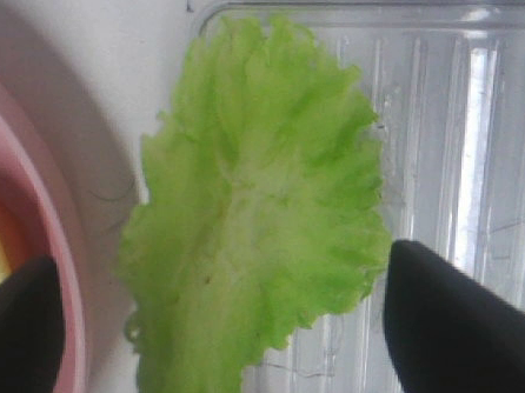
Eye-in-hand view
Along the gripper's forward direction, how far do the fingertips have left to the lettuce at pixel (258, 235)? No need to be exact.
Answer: 2 in.
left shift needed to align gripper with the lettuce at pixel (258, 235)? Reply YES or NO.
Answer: NO.
